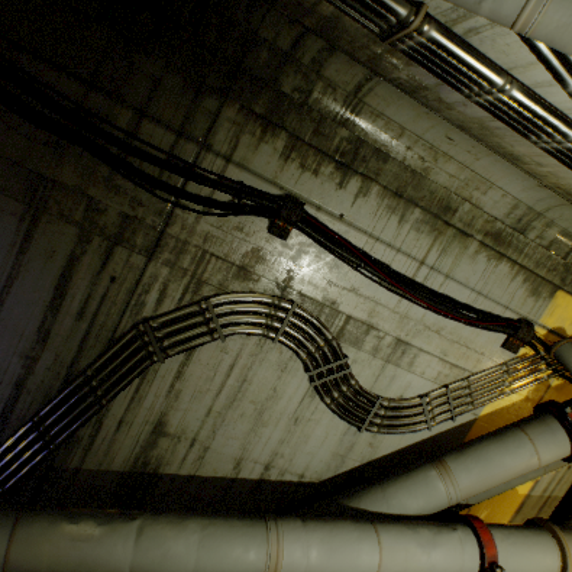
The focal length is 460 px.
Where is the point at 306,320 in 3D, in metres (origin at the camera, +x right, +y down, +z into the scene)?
(0.20, 0.34, 4.61)

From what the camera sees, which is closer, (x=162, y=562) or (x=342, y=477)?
(x=162, y=562)

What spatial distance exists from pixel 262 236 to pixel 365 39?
6.14ft

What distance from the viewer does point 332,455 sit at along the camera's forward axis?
5217 millimetres

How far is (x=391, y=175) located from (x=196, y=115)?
190 centimetres

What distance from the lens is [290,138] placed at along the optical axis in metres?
4.14

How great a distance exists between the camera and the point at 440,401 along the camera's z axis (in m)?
5.21

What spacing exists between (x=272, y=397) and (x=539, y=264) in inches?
127

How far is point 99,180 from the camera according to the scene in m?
3.93

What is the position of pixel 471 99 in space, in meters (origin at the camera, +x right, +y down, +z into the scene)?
(1.19, -1.20, 2.95)

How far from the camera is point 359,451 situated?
5.28 metres

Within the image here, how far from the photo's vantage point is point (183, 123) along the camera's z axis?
3930mm

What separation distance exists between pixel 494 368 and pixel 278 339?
2547 millimetres

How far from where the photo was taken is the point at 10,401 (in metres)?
4.32

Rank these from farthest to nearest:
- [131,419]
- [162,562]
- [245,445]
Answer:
[245,445] > [131,419] > [162,562]

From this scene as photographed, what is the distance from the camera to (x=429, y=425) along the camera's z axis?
17.2 feet

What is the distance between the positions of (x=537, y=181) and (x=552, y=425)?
2.57 m

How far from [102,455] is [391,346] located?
316 cm

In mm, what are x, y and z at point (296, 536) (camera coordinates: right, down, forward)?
(90, 2159, 4046)

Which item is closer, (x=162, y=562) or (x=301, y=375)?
(x=162, y=562)

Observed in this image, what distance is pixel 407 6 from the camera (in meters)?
2.37

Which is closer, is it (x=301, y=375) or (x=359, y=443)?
(x=301, y=375)

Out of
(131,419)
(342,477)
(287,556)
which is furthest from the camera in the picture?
(342,477)
